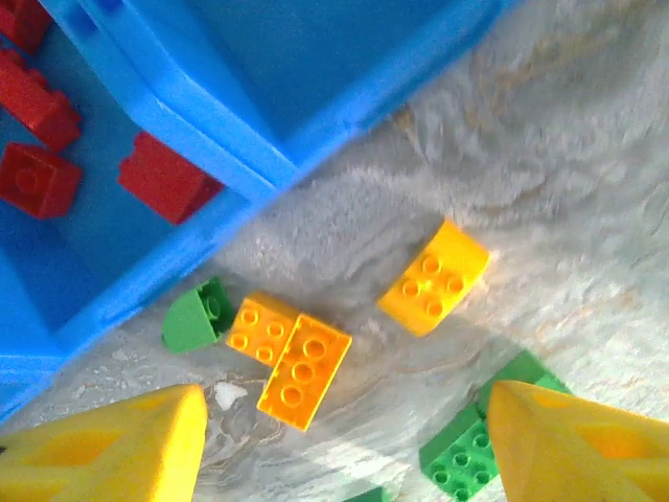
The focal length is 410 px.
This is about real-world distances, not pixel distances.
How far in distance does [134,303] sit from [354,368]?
0.129 metres

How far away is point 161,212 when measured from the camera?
208 mm

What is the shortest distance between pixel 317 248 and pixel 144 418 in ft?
0.558

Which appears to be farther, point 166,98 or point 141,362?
point 141,362

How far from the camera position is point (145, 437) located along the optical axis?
67 millimetres

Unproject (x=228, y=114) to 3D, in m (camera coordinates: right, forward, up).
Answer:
(-0.037, 0.136, 0.046)

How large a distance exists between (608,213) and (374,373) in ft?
0.516

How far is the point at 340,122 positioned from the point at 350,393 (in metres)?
0.163

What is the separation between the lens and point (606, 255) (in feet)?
0.722

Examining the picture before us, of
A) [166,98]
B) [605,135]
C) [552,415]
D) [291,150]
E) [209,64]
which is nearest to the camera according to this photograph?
[552,415]

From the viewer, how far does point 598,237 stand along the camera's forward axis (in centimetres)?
21.9

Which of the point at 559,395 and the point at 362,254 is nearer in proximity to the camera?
the point at 559,395

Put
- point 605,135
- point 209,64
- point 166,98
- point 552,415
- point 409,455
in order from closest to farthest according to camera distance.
point 552,415 < point 166,98 < point 209,64 < point 605,135 < point 409,455

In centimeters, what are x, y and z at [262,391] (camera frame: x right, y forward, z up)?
(-4.4, 23.4, -8.0)

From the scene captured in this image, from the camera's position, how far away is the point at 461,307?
0.769ft

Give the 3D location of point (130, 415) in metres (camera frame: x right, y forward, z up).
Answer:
(-0.038, 0.074, -0.030)

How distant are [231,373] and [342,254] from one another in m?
0.105

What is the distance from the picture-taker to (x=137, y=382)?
268 mm

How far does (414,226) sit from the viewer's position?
9.04 inches

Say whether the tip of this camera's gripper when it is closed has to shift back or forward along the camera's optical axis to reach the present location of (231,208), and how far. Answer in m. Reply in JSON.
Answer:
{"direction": "forward", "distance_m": 0.088}

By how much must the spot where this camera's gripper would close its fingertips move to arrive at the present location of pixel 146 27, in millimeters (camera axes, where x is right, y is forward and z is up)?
(-57, 24, 100)

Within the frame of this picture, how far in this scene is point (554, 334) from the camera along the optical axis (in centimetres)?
23.1

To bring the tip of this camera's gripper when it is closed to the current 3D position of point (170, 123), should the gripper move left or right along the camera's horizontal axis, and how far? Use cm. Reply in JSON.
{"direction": "left", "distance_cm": 5.4}

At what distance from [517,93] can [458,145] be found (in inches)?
1.55

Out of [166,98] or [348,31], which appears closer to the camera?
[166,98]

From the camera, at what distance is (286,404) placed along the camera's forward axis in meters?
0.234

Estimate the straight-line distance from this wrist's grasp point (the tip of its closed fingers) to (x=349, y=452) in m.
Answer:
0.190
